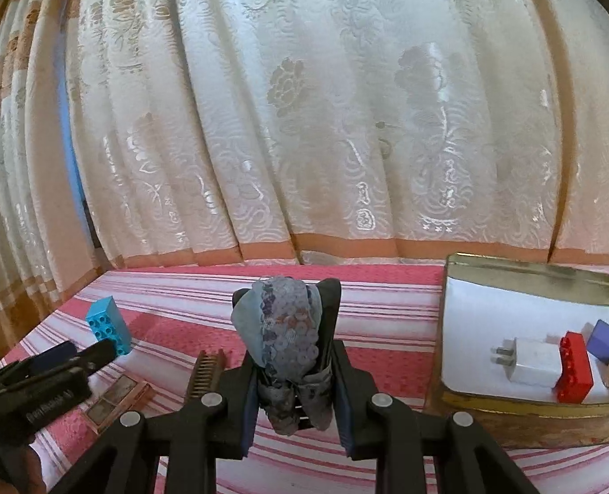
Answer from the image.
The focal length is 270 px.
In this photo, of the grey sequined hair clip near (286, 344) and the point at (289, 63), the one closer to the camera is the grey sequined hair clip near (286, 344).
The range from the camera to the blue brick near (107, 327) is 0.24 meters.
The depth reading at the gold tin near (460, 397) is 0.12 meters.
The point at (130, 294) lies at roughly 0.41 meters from the camera.
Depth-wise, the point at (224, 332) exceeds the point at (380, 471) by 0.24 meters.
